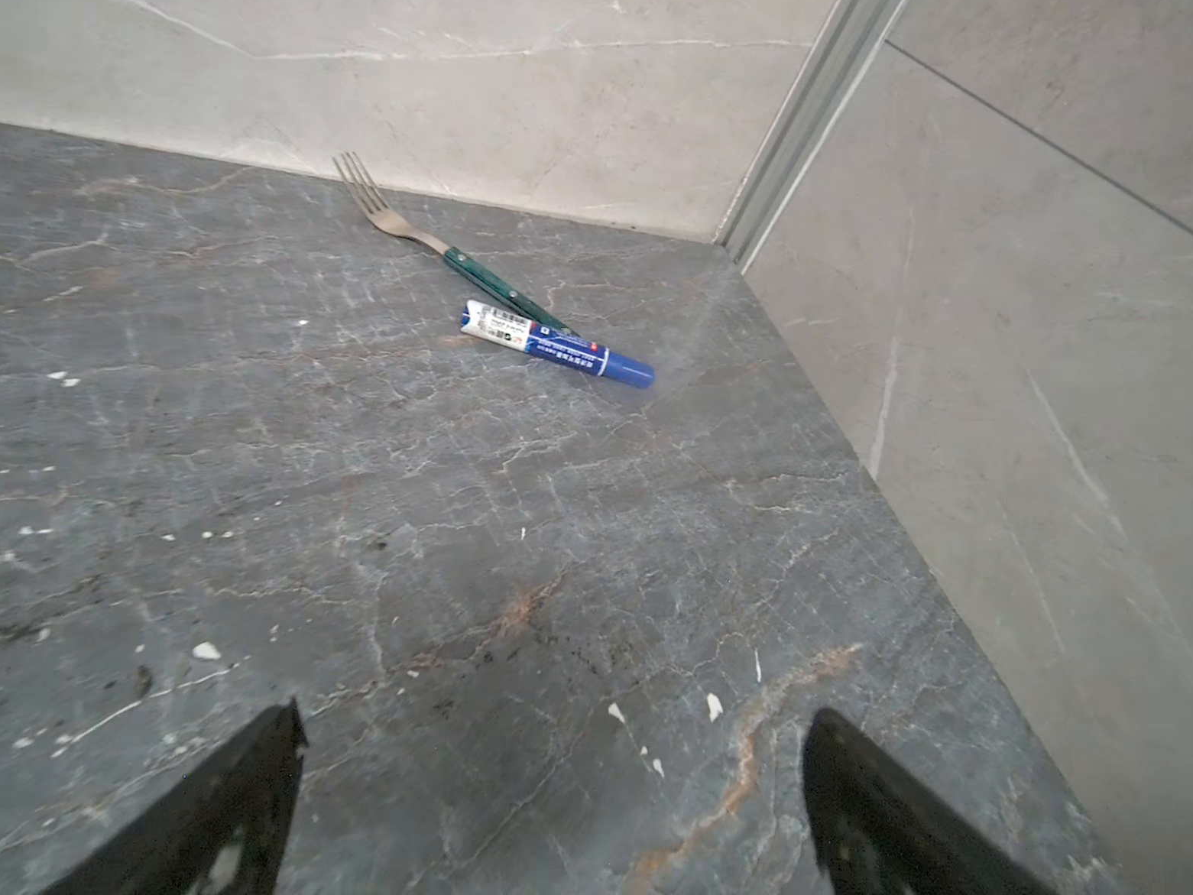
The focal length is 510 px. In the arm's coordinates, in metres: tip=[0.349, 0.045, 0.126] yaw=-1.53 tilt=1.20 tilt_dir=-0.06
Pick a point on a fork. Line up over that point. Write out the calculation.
Fork: at (364, 189)
Going straight down, the gripper lands at: (459, 826)
Gap right in the picture: about -0.117 m
Gap up in the picture: about 0.373 m
Picture right, in the arm's axes = (cos(yaw), sin(yaw)) = (cos(-1.53), sin(-1.53)) = (0.041, -0.999)
Picture up, in the arm's axes = (-sin(yaw), cos(yaw)) = (0.999, 0.041)
Move = gap right * picture right + gap up * picture up = -0.117 * (0.041, -0.999) + 0.373 * (0.999, 0.041) = (0.368, 0.132) m
Goal = tip + move = (0.349, 0.045) + (0.368, 0.132) = (0.717, 0.177) m
Distance to move = sqrt(0.368^2 + 0.132^2) = 0.391 m
Lined up before moving (within 0.02 m)? 0.391 >= 0.02, so no
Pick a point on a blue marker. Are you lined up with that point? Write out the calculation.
Blue marker: at (491, 323)
Going straight down, the gripper lands at: (459, 826)
Gap right in the picture: about -0.010 m, ignoring height (the point only appears right of the landing spot because of the viewpoint)
Gap up in the picture: about 0.241 m
Picture right, in the arm's axes = (cos(yaw), sin(yaw)) = (cos(-1.53), sin(-1.53)) = (0.041, -0.999)
Picture up, in the arm's axes = (-sin(yaw), cos(yaw)) = (0.999, 0.041)
Move = gap right * picture right + gap up * picture up = -0.010 * (0.041, -0.999) + 0.241 * (0.999, 0.041) = (0.240, 0.020) m
Goal = tip + move = (0.349, 0.045) + (0.240, 0.020) = (0.589, 0.065) m
Distance to move = sqrt(0.240^2 + 0.020^2) = 0.241 m
Lined up (within 0.02 m)? 0.241 >= 0.02, so no
